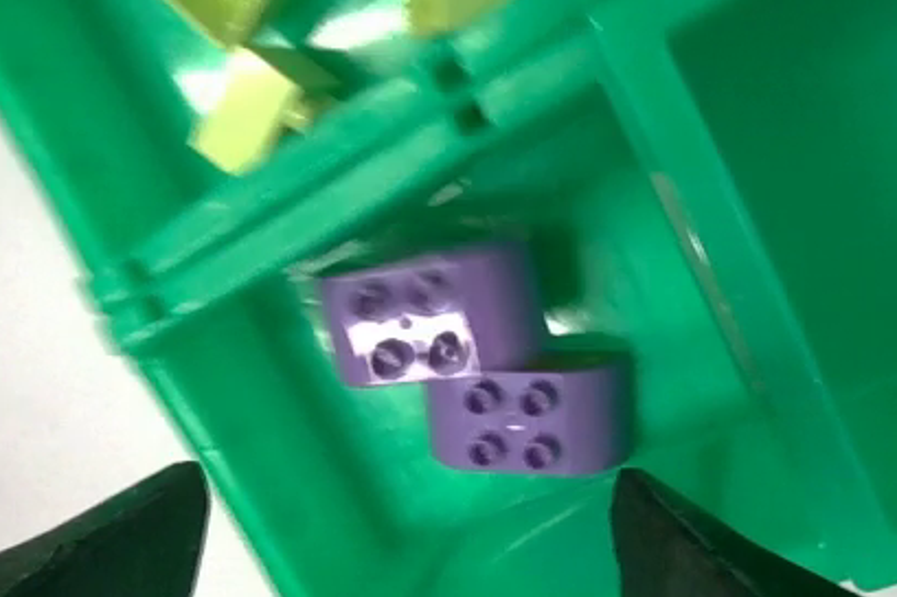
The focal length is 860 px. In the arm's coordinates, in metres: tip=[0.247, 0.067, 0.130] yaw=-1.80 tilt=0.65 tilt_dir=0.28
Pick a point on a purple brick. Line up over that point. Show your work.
Purple brick: pixel (455, 314)
Spot straight below the gripper: (546, 339)
Error right in the image ~ -0.019 m
Error up in the image ~ 0.010 m
Image right, in the arm's axes = (cos(yaw), sin(yaw)) = (cos(-1.80), sin(-1.80)) = (-0.227, -0.974)
Image up, in the arm's axes = (-sin(yaw), cos(yaw)) = (0.974, -0.227)
Move = error right * image right + error up * image up = -0.019 * (-0.227, -0.974) + 0.010 * (0.974, -0.227) = (0.014, 0.016) m
New position = tip + move = (0.247, 0.067) + (0.014, 0.016) = (0.261, 0.083) m
Length of the move = sqrt(0.014**2 + 0.016**2) = 0.021 m
Lined up before moving (within 0.02 m)? 0.021 >= 0.02, so no
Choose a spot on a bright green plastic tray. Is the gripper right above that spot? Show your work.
Bright green plastic tray: pixel (792, 108)
Spot straight below the gripper: (546, 339)
Error right in the image ~ 0.057 m
Error up in the image ~ 0.061 m
Image right, in the arm's axes = (cos(yaw), sin(yaw)) = (cos(-1.80), sin(-1.80)) = (-0.227, -0.974)
Image up, in the arm's axes = (-sin(yaw), cos(yaw)) = (0.974, -0.227)
Move = error right * image right + error up * image up = 0.057 * (-0.227, -0.974) + 0.061 * (0.974, -0.227) = (0.046, -0.069) m
New position = tip + move = (0.247, 0.067) + (0.046, -0.069) = (0.293, -0.002) m
Length of the move = sqrt(0.046**2 + (-0.069)**2) = 0.083 m
Lined up (within 0.02 m)? 0.083 >= 0.02, so no
